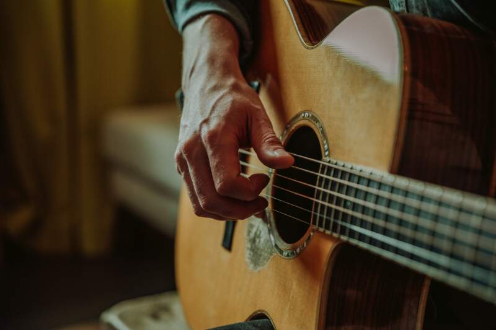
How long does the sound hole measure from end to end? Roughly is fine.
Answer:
The physical length of the sound hole comes to roughly 98 millimetres.
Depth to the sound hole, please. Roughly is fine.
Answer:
Judging by eye, the sound hole is 654 millimetres from the camera.
